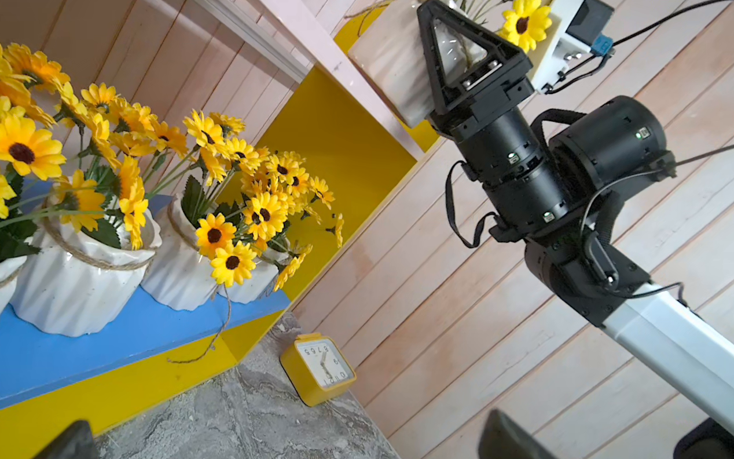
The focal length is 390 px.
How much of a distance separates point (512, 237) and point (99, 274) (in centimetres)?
34.6

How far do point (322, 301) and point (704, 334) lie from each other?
0.65m

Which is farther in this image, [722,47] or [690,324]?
[722,47]

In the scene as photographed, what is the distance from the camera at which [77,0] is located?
0.38 m

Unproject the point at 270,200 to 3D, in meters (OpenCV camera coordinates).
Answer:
(-0.085, -0.023, 0.324)

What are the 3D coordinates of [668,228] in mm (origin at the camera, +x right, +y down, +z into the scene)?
(468, -5, 736)

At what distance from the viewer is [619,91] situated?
0.76 meters

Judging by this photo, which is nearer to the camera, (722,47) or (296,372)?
(296,372)

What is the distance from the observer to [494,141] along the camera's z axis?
0.34 metres

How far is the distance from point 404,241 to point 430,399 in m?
0.30

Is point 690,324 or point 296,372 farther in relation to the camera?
point 296,372

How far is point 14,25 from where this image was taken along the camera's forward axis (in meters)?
0.34

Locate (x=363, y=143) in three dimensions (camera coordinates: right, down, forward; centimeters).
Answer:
(-0.8, -10.6, 51.5)

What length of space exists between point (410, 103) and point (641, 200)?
22.00 inches

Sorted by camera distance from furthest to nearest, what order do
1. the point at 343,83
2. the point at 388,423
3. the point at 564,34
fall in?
the point at 388,423
the point at 564,34
the point at 343,83

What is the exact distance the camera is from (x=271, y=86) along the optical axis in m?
0.76

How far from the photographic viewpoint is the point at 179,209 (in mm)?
337

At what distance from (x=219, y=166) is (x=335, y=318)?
67.5cm

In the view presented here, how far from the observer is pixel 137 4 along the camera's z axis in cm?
43.9

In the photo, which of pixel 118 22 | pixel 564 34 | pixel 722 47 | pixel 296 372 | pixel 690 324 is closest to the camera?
pixel 564 34

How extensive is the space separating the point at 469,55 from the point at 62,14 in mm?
440

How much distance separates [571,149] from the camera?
35.9cm

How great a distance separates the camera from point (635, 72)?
752 millimetres
